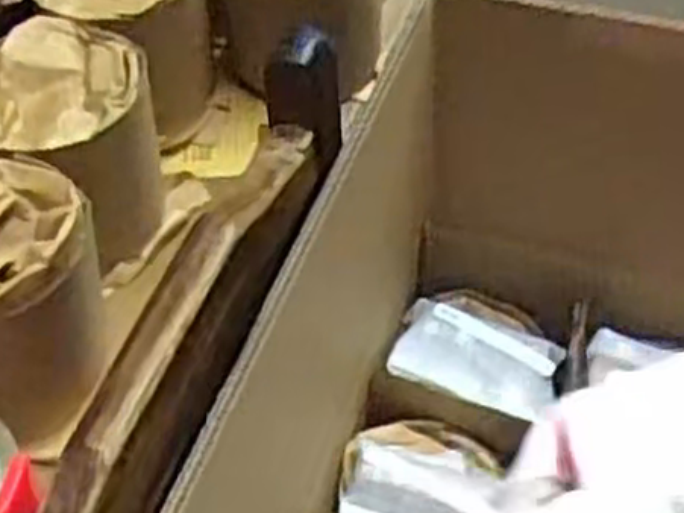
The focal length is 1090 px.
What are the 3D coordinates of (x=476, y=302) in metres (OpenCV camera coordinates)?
(0.089, 0.031, 0.736)

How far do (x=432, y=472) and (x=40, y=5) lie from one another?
34.3 centimetres

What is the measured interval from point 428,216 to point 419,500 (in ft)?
0.620

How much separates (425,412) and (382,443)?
0.038 meters

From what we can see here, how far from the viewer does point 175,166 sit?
63.9 centimetres

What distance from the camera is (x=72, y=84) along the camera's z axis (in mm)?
555

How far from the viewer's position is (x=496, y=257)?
716mm

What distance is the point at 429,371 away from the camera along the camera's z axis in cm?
67.0

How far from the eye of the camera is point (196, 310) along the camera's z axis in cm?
42.4

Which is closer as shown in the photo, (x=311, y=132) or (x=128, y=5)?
(x=311, y=132)

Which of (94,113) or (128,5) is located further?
(128,5)

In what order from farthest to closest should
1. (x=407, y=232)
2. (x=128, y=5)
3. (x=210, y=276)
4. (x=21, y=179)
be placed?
(x=407, y=232), (x=128, y=5), (x=21, y=179), (x=210, y=276)

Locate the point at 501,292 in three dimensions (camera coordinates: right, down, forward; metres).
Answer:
(0.105, 0.024, 0.733)

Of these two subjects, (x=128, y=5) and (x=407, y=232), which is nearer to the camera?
(x=128, y=5)

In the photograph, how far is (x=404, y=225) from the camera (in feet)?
2.326

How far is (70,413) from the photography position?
520mm

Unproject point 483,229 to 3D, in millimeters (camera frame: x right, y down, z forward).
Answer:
(89, -17, 704)

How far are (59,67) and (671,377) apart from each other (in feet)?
1.237

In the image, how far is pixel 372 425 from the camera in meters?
0.663

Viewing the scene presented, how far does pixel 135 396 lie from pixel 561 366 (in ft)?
1.141

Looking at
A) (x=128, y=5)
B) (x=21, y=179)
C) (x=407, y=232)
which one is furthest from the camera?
(x=407, y=232)

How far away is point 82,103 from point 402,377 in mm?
254

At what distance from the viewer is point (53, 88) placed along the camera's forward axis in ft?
1.819
